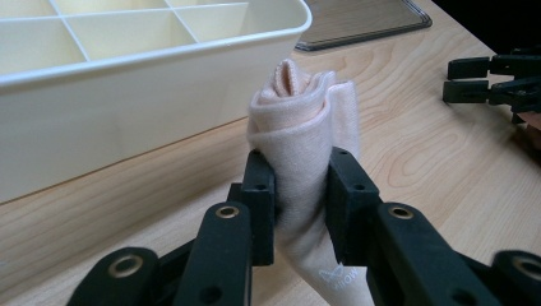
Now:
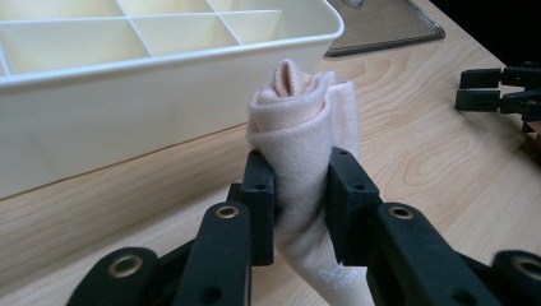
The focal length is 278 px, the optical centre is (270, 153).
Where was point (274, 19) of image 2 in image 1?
[241, 13]
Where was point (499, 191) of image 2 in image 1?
[490, 188]
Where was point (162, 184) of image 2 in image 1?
[114, 203]
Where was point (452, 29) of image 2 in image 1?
[439, 17]
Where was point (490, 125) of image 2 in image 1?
[479, 117]
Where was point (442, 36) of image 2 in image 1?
[428, 24]
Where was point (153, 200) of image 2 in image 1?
[103, 223]
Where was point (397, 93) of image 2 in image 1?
[381, 87]
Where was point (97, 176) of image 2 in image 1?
[36, 199]
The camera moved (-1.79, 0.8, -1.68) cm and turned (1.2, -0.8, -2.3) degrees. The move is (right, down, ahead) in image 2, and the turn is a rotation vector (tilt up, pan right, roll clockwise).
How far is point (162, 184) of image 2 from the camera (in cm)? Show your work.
Same point in image 1: (114, 203)
Lens distortion: small
With the camera's turn undone = (114, 203) rotated by (-1.2, 0.8, 2.3) degrees = (117, 202)
Parallax in x = 117 − 162 = -45 px
Pixels from centre = 117 − 270 = -153 px
Depth = (focal length × move right − pixels from centre × move ahead) / parallax = (278 × (-1.79) − (-153) × (-1.68)) / (-45) = (-497.62 − 257.04) / (-45) = -754.66 / (-45) = 16.8 cm
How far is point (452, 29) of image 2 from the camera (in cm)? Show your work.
Same point in image 1: (439, 17)
Lens distortion: small
With the camera's turn undone = (439, 17) rotated by (-1.2, 0.8, 2.3) degrees = (448, 30)
Parallax in x = 448 − 452 = -4 px, too small to triangulate
Estimated depth ≈ 47.3 cm
